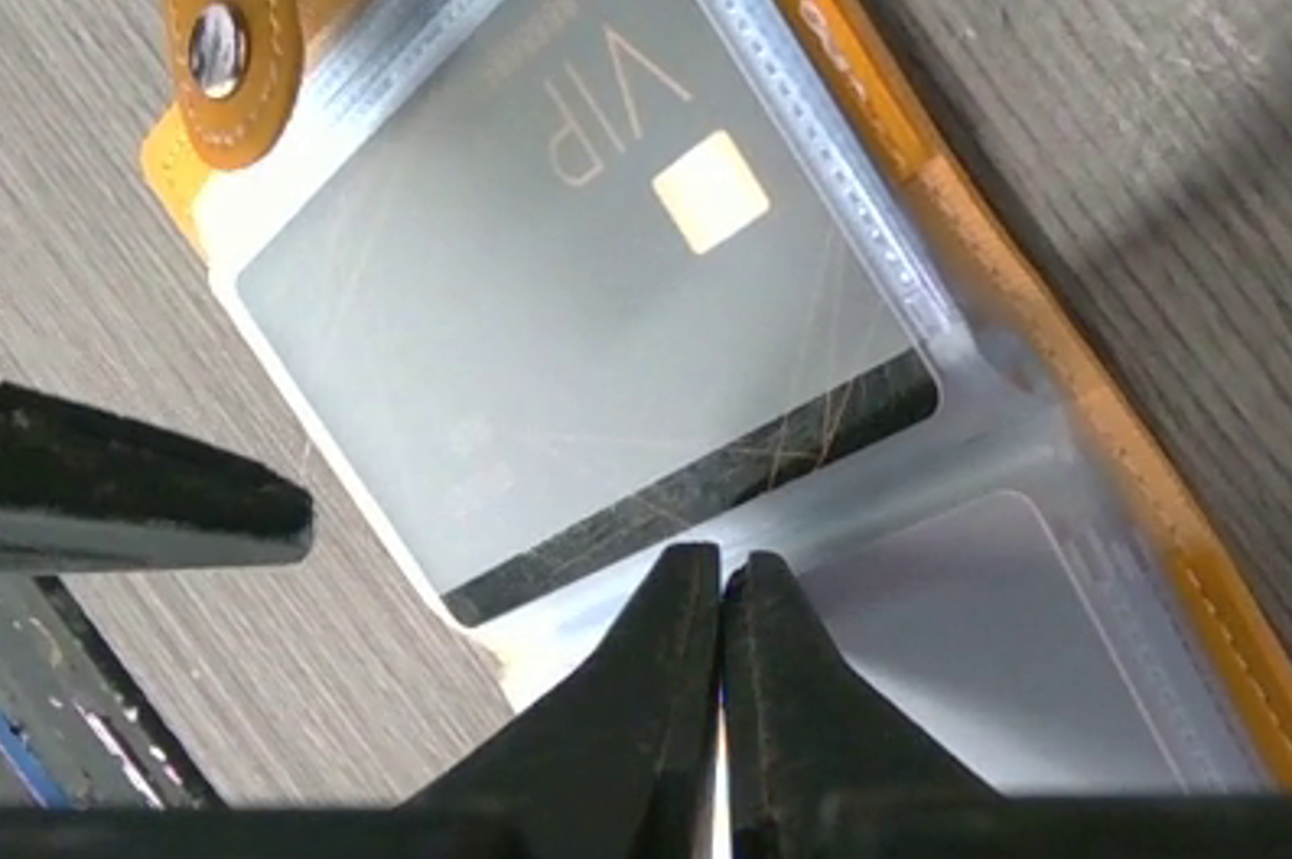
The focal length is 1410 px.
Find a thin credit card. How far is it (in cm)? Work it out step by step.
Pixel: (574, 317)
Edges: (425, 81), (709, 517)
Size in the image = sqrt((709 - 425)**2 + (517 - 81)**2) = 520 px
Actual size ~ 5.3 cm
Distance = focal length * actual size / size in the image = 1410 * 5.3 / 520 = 14.4 cm
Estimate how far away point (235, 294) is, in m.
0.178
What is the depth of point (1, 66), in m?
0.209
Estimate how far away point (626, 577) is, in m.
0.158
